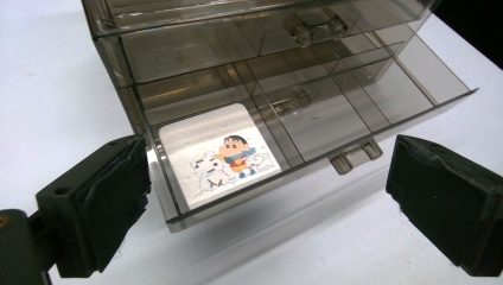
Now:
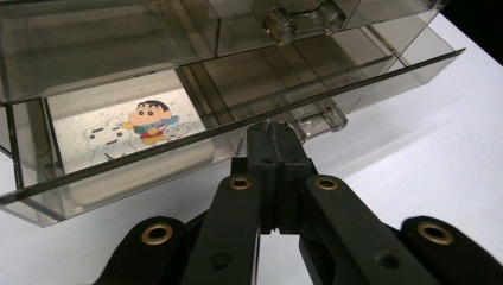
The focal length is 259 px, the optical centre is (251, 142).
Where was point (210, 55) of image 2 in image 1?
[255, 54]
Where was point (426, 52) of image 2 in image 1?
[417, 53]
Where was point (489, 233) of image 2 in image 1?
hidden
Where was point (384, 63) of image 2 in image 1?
[384, 62]
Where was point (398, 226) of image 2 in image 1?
hidden
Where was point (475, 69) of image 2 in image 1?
[469, 68]
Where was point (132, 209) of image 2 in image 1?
hidden
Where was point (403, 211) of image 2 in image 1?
hidden
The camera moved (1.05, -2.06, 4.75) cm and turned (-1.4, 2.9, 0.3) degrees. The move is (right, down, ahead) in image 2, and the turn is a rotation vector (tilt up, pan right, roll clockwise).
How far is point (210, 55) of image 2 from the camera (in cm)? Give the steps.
In image 1: (255, 54)
Lens distortion: small
Corrected for the turn = (255, 54) rotated by (1.4, -2.9, -0.3) degrees = (241, 47)
Parallax in x = 241 - 210 = 31 px
Pixels from centre = 241 - 251 = -10 px
Depth = (focal length · move right - pixels from centre · move ahead) / parallax = (259 · 1.05 - (-10) · 4.75) / 31 = (271.95 - (-47.5)) / 31 = 319.45 / 31 = 10.3 cm
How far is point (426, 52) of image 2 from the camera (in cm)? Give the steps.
In image 1: (417, 53)
Lens distortion: small
Corrected for the turn = (417, 53) rotated by (1.4, -2.9, -0.3) degrees = (400, 48)
Parallax in x = 400 - 426 = -26 px
Pixels from centre = 400 - 251 = 149 px
Depth = (focal length · move right - pixels from centre · move ahead) / parallax = (259 · 1.05 - 149 · 4.75) / (-26) = (271.95 - 707.75) / (-26) = -435.8 / (-26) = 16.8 cm
